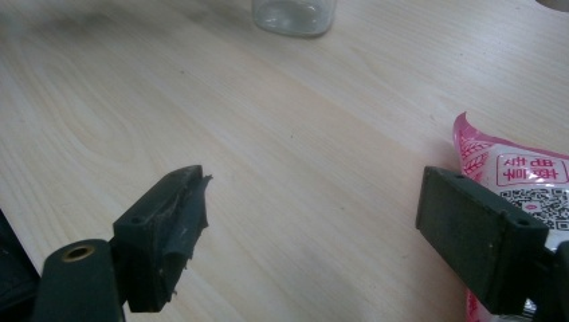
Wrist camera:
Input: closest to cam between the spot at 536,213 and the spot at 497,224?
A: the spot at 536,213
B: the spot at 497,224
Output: B: the spot at 497,224
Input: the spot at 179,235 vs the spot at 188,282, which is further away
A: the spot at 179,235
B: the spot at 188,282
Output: B: the spot at 188,282
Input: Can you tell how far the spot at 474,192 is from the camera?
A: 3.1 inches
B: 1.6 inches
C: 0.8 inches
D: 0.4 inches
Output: A: 3.1 inches
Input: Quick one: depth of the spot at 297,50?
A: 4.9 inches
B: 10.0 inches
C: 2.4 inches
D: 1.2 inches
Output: B: 10.0 inches
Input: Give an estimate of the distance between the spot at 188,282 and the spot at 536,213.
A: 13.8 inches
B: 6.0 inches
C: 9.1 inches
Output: B: 6.0 inches
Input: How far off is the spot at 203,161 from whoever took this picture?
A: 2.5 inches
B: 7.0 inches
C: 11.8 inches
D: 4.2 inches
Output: B: 7.0 inches
